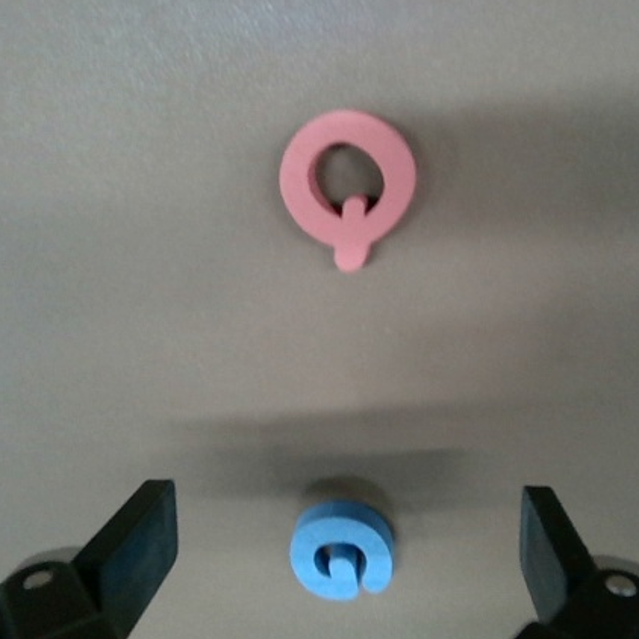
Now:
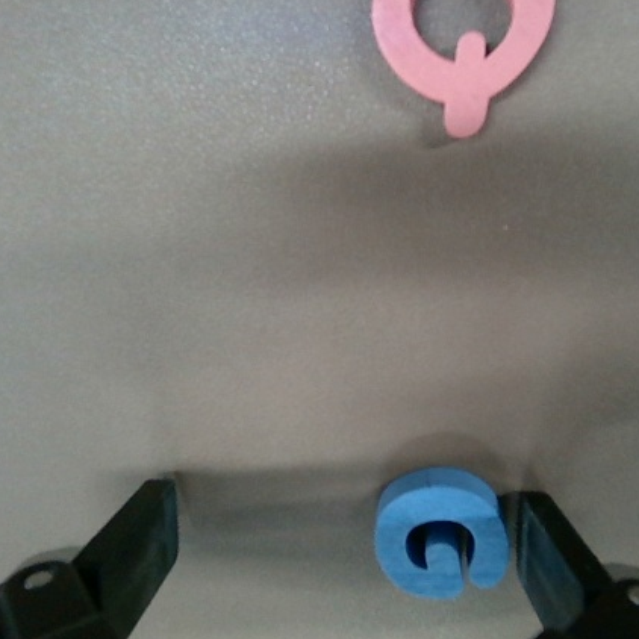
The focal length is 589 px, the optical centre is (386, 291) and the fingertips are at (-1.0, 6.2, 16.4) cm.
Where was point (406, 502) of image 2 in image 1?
[313, 528]
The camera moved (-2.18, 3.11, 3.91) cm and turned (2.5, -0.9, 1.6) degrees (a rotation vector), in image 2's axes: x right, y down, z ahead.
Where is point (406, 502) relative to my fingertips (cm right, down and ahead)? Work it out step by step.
In image 1: (313, 528)
Lens distortion: small
Without the rotation = (313, 528) rotated by (-2.5, 0.9, -1.6) degrees = (328, 560)
Parallax in x = 328 - 406 = -78 px
Pixels from centre = 328 - 386 = -58 px
Depth = (focal length * move right - pixels from centre * move ahead) / parallax = (589 * (-2.18) - (-58) * 3.91) / (-78) = (-1284.02 - (-226.78)) / (-78) = -1057.24 / (-78) = 13.6 cm
Right of the camera = (x - centre x) * depth / focal length = (406 - 386) * 13.6 / 589 = 0.5 cm
Down from the camera = (y - centre y) * depth / focal length = (502 - 291) * 13.6 / 589 = 4.9 cm
From the fingertips = (right, down, depth) - fingertips = (0.5, 4.9, 13.6) - (-1.0, 6.2, 16.4) = (1.5, -1.3, -2.8) cm
Would closing now pinch that exact spot? maybe
